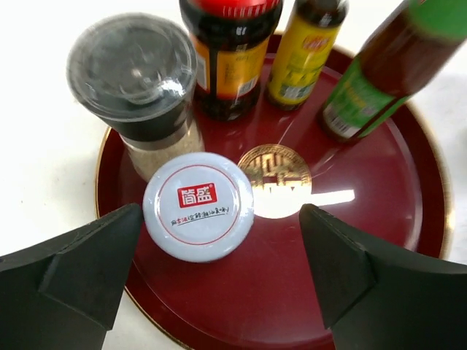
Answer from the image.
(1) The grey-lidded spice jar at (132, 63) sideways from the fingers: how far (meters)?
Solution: 0.041 m left.
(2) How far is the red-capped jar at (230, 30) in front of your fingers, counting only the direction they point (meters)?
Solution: Roughly 0.089 m.
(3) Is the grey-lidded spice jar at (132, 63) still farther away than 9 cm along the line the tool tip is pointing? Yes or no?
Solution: No.
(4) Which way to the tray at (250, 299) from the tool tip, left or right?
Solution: Right.
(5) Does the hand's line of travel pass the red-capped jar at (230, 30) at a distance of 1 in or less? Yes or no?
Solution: No.
